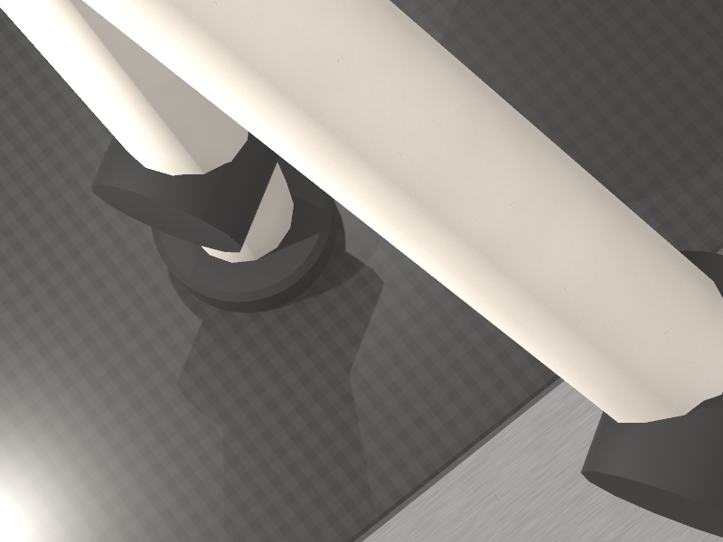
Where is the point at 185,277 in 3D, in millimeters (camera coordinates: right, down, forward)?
(-89, 3, 866)

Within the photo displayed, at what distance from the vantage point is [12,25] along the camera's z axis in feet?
3.087

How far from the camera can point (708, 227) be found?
88.5 cm

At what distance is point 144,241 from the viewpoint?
2.976ft

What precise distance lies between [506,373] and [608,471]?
1.106 feet

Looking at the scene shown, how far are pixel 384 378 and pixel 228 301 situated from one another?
0.297 feet

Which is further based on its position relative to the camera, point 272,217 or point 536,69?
point 536,69

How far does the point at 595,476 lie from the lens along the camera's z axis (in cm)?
55.6

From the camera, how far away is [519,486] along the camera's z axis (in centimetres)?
163.3

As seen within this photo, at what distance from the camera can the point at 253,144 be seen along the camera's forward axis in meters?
0.729

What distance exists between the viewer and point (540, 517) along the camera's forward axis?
1.625 m

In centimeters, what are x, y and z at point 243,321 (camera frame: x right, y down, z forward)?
(-6.2, 2.6, 89.3)

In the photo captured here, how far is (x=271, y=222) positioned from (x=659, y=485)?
0.344 metres

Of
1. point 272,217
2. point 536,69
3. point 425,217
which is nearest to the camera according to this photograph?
point 425,217

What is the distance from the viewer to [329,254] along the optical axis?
0.887m

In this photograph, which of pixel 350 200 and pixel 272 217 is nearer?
pixel 350 200

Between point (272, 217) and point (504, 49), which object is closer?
point (272, 217)

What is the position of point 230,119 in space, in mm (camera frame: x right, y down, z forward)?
(-54, -62, 699)

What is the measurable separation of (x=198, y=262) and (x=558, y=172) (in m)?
0.393

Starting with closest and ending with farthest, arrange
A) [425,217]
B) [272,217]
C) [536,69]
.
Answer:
[425,217]
[272,217]
[536,69]

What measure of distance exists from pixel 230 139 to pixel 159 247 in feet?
0.572

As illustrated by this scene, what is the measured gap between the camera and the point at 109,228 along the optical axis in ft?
2.986

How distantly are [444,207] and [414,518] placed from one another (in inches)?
46.35
